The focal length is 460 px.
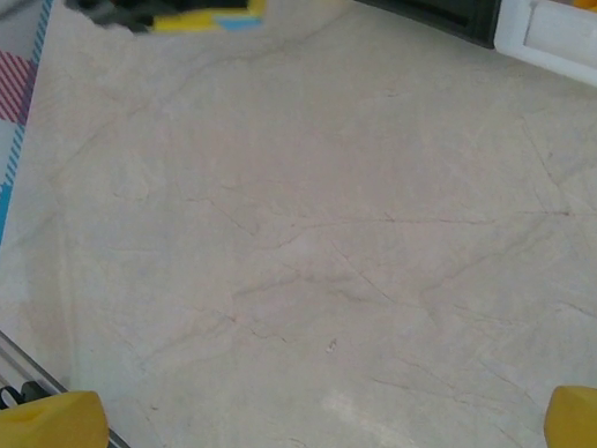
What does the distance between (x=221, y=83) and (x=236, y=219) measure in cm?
11.9

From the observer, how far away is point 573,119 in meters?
0.228

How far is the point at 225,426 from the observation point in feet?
1.119

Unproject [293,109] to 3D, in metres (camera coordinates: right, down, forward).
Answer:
(-0.003, -0.084, 0.338)

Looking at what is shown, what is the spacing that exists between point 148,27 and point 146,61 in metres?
0.185

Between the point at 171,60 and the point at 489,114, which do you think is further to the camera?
the point at 171,60

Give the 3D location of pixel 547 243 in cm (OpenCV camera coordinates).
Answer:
(12.9, 1.0, 22.7)

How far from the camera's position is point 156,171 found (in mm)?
426

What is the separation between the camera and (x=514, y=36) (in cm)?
20.7

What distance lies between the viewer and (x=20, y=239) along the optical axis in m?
0.574

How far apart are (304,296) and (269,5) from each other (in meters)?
0.231

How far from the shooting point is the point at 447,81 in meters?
0.270

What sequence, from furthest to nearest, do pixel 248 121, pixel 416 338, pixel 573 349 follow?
pixel 248 121 > pixel 416 338 > pixel 573 349

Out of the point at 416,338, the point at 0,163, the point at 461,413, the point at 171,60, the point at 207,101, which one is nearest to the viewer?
the point at 461,413

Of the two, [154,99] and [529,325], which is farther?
[154,99]

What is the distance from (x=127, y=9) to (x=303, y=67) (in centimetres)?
13.3

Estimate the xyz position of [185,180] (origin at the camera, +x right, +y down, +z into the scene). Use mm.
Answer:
(-98, -37, 401)

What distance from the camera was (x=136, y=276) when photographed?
426 mm

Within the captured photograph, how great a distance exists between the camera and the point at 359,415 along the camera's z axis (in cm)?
27.8

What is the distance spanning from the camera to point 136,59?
467 millimetres

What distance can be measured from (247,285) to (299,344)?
0.209 feet

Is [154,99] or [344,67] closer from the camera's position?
[344,67]

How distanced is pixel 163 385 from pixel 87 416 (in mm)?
326
